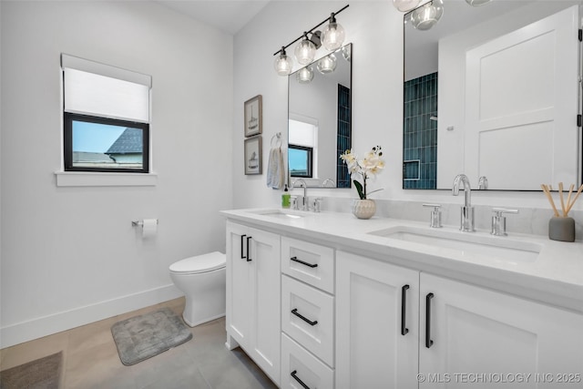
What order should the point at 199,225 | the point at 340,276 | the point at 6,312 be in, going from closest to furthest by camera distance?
1. the point at 340,276
2. the point at 6,312
3. the point at 199,225

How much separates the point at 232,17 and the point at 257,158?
4.59ft

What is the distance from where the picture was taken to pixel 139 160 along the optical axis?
7.58ft

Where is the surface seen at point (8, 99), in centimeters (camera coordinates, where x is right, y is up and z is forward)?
(-188, 63, 171)

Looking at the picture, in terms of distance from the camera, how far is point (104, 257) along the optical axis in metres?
2.10

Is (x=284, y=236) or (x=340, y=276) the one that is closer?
(x=340, y=276)

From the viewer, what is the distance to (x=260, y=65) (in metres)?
2.41

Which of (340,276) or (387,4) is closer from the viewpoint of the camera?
(340,276)

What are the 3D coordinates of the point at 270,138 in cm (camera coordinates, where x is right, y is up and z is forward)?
(-19, 50, 230)

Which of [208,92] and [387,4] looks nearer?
[387,4]

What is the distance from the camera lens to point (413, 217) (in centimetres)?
132

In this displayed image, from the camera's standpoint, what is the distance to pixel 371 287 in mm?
848

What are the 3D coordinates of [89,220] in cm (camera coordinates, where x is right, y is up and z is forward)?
(-159, -21, 203)

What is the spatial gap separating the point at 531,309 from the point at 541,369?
0.41 ft

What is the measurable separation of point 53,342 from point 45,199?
993 millimetres

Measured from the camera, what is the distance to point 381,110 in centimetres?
148

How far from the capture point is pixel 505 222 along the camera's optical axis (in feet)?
3.22

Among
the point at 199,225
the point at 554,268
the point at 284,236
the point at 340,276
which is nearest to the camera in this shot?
the point at 554,268

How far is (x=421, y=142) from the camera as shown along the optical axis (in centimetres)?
130

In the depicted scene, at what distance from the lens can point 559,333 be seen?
0.52 m

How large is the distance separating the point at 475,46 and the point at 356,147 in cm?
72

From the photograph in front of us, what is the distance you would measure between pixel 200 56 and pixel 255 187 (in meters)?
1.43

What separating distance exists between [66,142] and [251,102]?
1.52m
